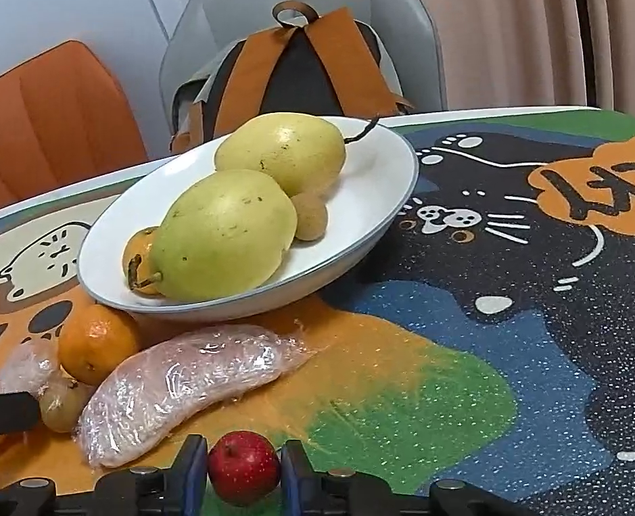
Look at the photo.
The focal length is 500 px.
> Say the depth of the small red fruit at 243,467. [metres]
0.125 metres
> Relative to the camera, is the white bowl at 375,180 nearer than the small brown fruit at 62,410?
No
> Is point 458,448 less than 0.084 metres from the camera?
No
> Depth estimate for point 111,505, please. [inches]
2.9 inches
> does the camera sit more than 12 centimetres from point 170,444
Yes
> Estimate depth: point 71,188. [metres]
0.523 metres
